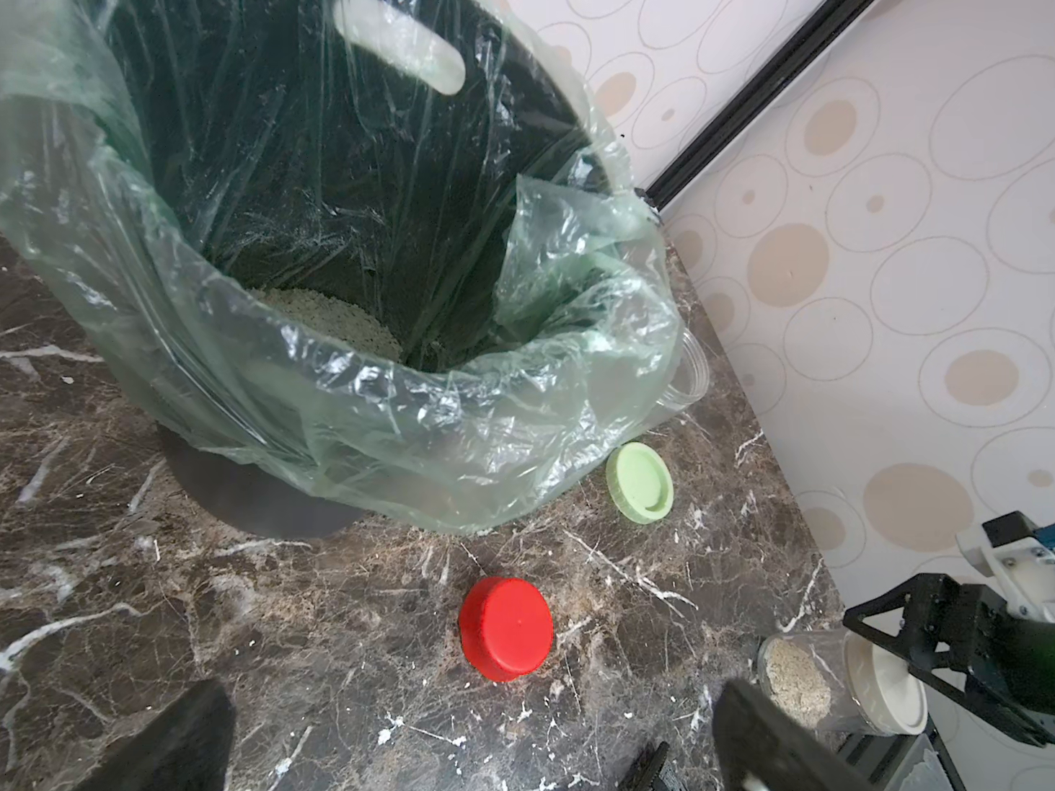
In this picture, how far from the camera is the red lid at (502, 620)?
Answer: It's about 36.0cm away.
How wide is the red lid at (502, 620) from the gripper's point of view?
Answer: It measures about 7.1cm.
